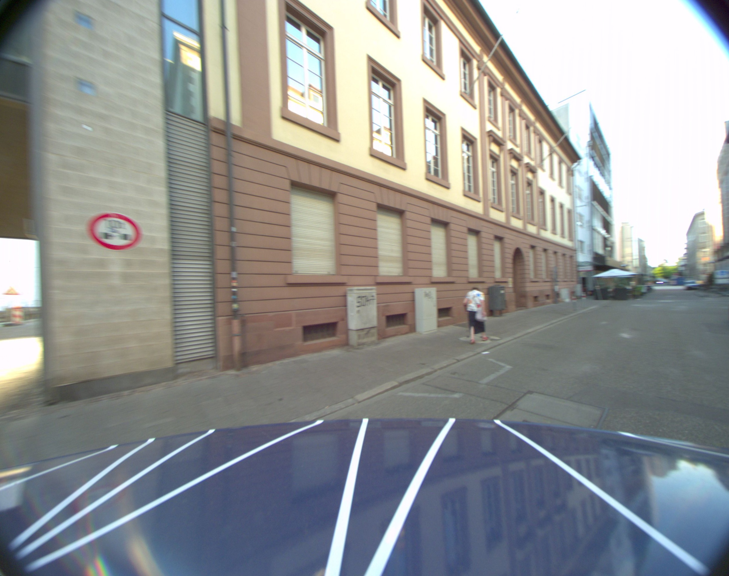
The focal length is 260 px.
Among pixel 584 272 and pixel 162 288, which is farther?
pixel 584 272

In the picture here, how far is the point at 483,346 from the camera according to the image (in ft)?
23.2

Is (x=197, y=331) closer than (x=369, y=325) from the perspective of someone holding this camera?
Yes

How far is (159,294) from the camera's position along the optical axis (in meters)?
4.24

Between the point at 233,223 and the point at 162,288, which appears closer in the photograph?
the point at 162,288

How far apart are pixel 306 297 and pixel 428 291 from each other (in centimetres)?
482

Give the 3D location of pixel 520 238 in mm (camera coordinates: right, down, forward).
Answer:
(9188, -3095, 15204)

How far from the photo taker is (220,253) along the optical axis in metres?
4.84

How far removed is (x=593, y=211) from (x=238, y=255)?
40.7m

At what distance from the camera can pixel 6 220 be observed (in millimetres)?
8158

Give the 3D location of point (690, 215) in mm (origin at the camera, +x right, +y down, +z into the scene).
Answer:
(86828, -20130, 68595)

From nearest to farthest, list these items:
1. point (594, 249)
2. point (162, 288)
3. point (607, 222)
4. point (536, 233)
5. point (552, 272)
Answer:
point (162, 288), point (536, 233), point (552, 272), point (594, 249), point (607, 222)

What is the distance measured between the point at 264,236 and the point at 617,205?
216 feet

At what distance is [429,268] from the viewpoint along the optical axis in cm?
915

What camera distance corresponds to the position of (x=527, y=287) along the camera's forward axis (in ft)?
51.8

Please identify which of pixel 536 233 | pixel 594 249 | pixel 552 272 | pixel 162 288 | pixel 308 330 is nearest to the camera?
pixel 162 288

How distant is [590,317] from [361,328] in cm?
1264

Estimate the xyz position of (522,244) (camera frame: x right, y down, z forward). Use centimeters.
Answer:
(944, -281, 1543)

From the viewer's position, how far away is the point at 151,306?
164 inches

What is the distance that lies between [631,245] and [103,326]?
103 meters

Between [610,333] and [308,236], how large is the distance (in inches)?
403

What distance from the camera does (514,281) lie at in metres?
16.1

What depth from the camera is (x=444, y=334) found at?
8.78m
